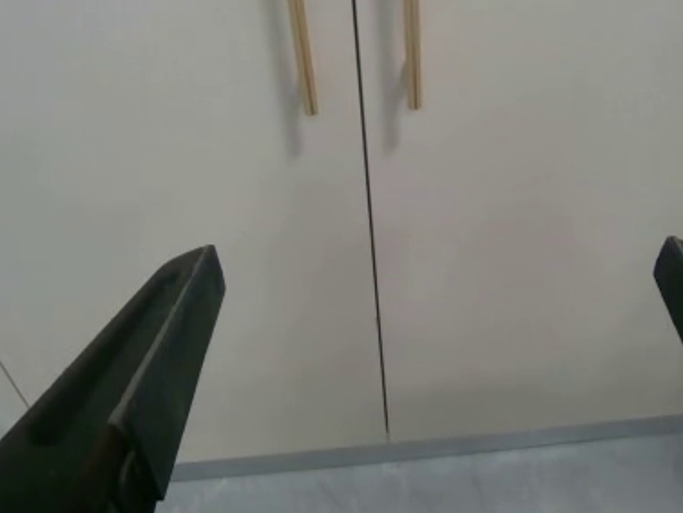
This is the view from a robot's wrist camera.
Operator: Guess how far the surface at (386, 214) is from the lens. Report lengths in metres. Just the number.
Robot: 0.535
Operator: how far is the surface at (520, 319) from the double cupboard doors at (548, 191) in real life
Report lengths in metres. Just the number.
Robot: 0.154
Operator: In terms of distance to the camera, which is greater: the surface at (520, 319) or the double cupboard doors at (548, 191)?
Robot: surface at (520, 319)
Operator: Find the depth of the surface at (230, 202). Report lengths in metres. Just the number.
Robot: 0.524
